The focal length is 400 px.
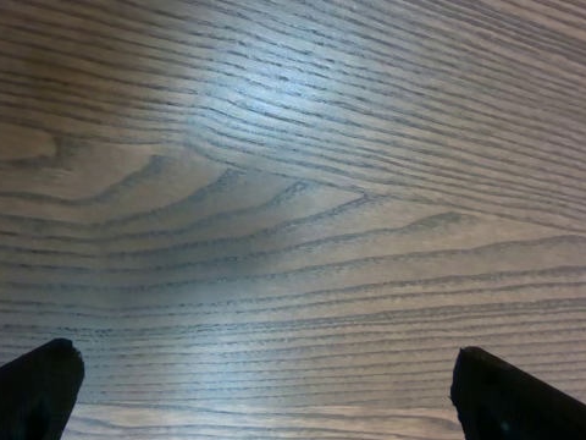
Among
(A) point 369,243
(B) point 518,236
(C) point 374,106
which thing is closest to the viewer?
(C) point 374,106

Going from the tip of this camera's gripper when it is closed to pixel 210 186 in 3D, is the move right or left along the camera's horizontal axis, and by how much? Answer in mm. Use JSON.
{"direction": "left", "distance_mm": 28}

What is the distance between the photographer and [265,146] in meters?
0.166

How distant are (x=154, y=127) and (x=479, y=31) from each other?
0.146 meters

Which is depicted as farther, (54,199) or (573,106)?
(573,106)

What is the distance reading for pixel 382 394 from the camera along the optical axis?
22.7 cm

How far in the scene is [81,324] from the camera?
16.6 centimetres

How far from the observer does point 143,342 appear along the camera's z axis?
17.7cm

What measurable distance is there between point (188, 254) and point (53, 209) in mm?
57

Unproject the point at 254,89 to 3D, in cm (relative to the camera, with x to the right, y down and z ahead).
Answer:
(-1.6, -5.2, 15.8)

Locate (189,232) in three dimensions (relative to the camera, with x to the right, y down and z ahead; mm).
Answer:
(-44, 6, 168)

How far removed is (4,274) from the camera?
15.1cm

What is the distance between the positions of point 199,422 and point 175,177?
0.416ft

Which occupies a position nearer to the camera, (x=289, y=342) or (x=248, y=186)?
(x=248, y=186)

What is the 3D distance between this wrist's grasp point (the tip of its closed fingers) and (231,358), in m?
0.106

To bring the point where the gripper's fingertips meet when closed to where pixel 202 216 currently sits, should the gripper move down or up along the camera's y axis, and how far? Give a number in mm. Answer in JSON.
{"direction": "up", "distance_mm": 35}

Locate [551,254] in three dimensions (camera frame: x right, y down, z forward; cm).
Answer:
(14.5, 2.0, 23.1)

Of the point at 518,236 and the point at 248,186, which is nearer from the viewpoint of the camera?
the point at 248,186

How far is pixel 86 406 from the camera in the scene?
0.179 metres

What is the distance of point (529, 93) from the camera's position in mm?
195

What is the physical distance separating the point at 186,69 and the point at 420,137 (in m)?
0.107

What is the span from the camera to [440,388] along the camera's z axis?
239 millimetres

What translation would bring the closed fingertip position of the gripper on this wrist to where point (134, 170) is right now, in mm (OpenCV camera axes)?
(-56, -54, 59)

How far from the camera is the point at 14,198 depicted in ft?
0.474

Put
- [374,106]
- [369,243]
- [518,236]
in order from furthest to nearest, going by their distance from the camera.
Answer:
[518,236] > [369,243] > [374,106]

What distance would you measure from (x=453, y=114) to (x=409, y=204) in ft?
0.149

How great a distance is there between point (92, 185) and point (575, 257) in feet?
0.848
